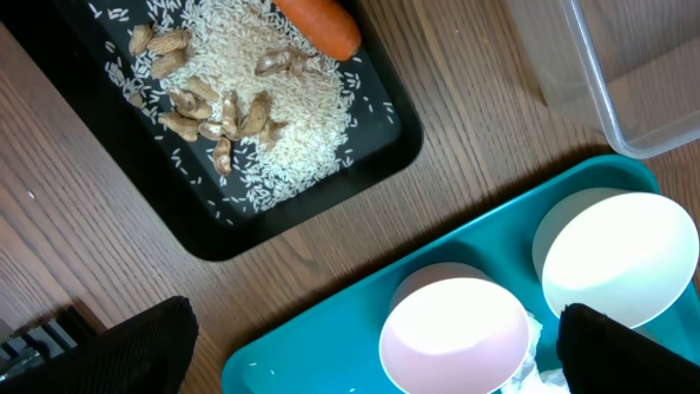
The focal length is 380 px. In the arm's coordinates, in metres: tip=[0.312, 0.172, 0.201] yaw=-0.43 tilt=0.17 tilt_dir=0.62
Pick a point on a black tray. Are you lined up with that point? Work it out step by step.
Black tray: pixel (53, 26)
Spot straight below the gripper: (355, 143)
Error right in the image ≈ -0.194 m
Error up in the image ≈ 0.080 m
Image right, in the arm's axes = (cos(yaw), sin(yaw)) = (cos(-0.43), sin(-0.43)) = (0.909, -0.417)
Image up, in the arm's axes = (-sin(yaw), cos(yaw)) = (0.417, 0.909)
Move = error right × image right + error up × image up = -0.194 × (0.909, -0.417) + 0.080 × (0.417, 0.909) = (-0.143, 0.154) m
Target = tip + move = (0.312, 0.172) + (-0.143, 0.154) = (0.169, 0.326) m
Distance to move = √((-0.143)² + 0.154²) = 0.210 m
Lined up (within 0.02 m)? 0.210 ≥ 0.02, so no
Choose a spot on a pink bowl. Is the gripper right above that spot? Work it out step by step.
Pink bowl: pixel (454, 336)
Spot straight below the gripper: (355, 143)
Error right in the image ≈ 0.088 m
Error up in the image ≈ -0.180 m
Image right, in the arm's axes = (cos(yaw), sin(yaw)) = (cos(-0.43), sin(-0.43)) = (0.909, -0.417)
Image up, in the arm's axes = (-sin(yaw), cos(yaw)) = (0.417, 0.909)
Move = error right × image right + error up × image up = 0.088 × (0.909, -0.417) + (-0.180) × (0.417, 0.909) = (0.005, -0.200) m
Target = tip + move = (0.312, 0.172) + (0.005, -0.200) = (0.317, -0.028) m
Distance to move = √(0.005² + (-0.200)²) = 0.200 m
Lined up (within 0.02 m)? 0.200 ≥ 0.02, so no
